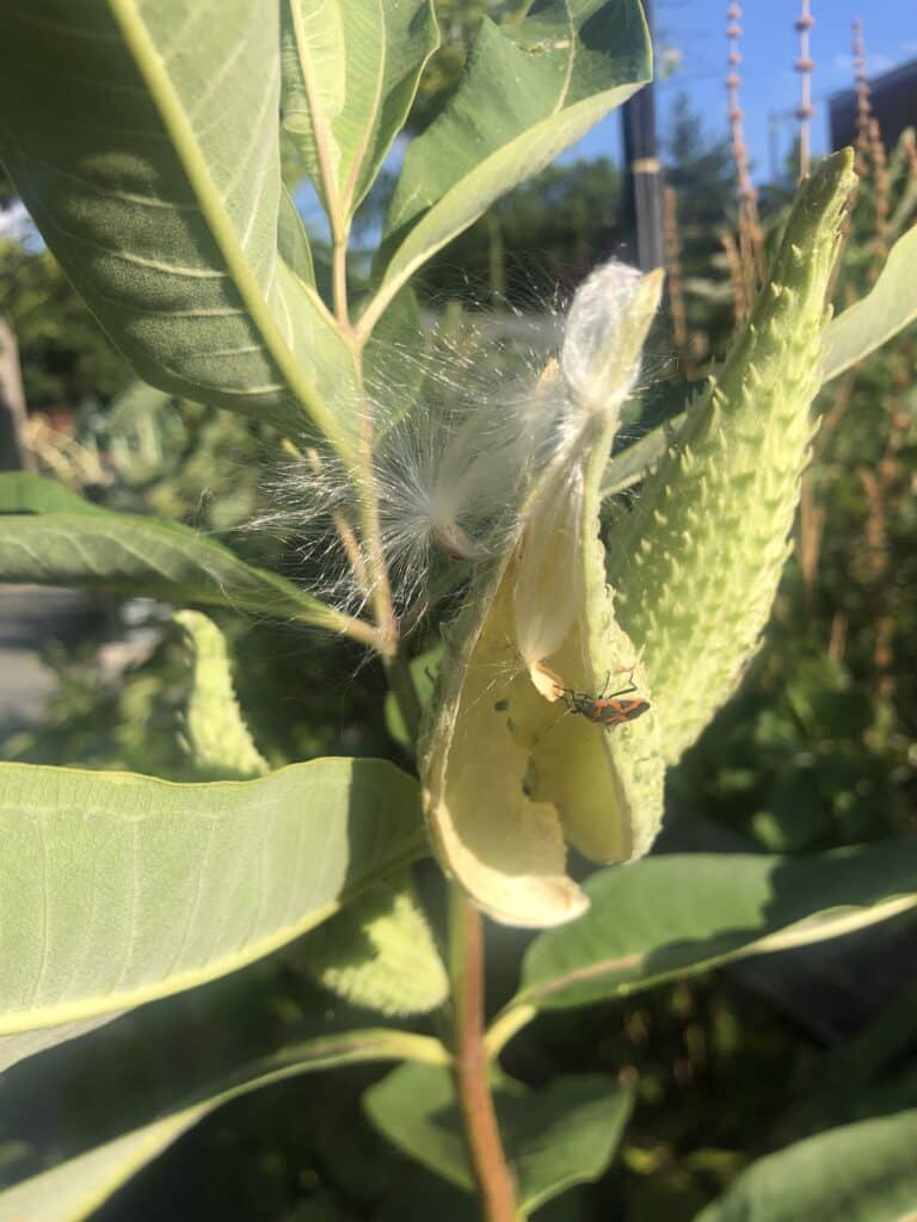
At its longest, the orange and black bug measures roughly 0.011m.
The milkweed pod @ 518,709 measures 0.030m across.
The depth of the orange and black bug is 0.182m.
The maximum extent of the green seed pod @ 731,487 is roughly 0.088m.
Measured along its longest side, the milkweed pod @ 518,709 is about 0.092m.
